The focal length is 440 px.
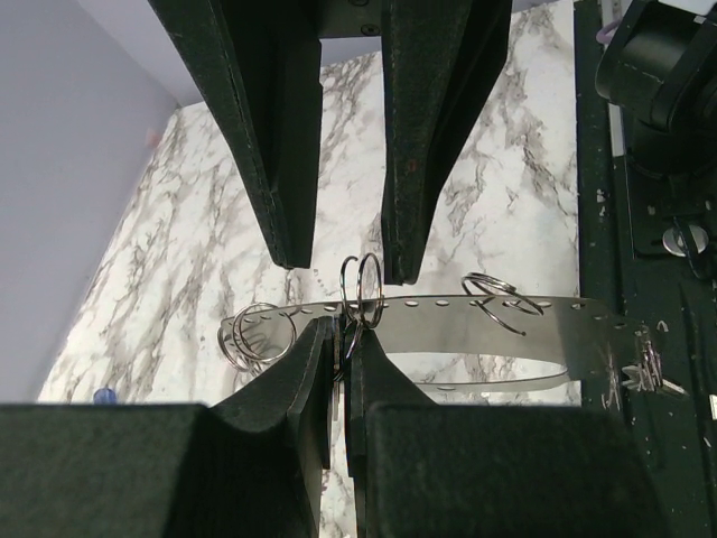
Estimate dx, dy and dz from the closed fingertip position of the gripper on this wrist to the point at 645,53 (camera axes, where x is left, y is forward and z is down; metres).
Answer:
(-0.196, 0.140, -0.166)

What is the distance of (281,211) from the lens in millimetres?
124

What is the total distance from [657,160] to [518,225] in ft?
0.404

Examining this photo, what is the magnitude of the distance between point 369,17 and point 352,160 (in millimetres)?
436

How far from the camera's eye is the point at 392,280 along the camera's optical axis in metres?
0.124

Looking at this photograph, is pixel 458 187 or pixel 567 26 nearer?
pixel 458 187

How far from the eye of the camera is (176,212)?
2.251ft

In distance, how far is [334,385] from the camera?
125 mm

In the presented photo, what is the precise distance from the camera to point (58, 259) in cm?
67.1

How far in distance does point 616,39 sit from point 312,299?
0.355 m

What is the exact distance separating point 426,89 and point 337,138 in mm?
530

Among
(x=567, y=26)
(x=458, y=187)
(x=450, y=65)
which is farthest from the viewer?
(x=567, y=26)

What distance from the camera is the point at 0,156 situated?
60.6 centimetres

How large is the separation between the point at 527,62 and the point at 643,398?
39.4 cm

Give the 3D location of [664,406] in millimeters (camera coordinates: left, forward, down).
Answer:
(-218, 312, 95)

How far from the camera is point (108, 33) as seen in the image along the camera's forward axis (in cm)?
74.4

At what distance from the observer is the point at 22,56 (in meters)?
0.633

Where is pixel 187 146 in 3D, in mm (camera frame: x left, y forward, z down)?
(307, 767, -225)

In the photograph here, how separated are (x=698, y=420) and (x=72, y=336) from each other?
760 millimetres

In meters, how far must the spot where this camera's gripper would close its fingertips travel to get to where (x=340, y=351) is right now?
0.021

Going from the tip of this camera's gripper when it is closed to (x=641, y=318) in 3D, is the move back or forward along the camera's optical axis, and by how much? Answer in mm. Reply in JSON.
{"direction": "forward", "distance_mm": 195}

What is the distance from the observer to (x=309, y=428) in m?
0.076

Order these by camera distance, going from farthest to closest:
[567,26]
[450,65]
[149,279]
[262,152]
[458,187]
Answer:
[149,279]
[567,26]
[458,187]
[262,152]
[450,65]

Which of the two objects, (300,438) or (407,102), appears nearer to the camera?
(300,438)

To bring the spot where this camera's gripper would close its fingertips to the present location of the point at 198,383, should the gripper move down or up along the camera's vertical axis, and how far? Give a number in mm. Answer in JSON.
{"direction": "down", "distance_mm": 108}

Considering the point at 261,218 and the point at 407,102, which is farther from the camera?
the point at 261,218

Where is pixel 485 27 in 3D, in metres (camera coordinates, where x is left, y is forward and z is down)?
(-0.031, 0.111, -0.063)
